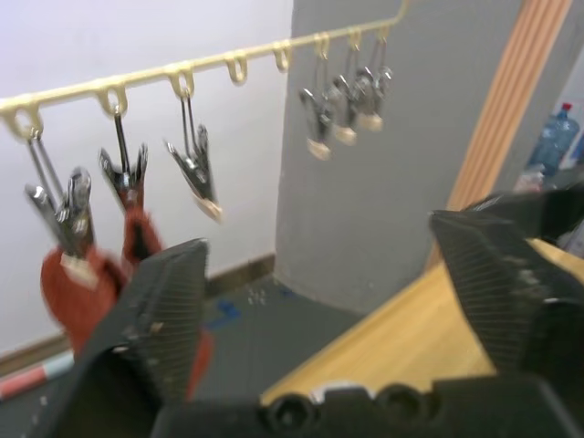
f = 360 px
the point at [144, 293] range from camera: 74 mm.
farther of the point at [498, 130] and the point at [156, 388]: The point at [498, 130].
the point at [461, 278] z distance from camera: 89 mm.
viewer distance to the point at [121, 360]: 65 mm.
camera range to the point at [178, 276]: 83 mm.
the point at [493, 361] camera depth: 79 mm.
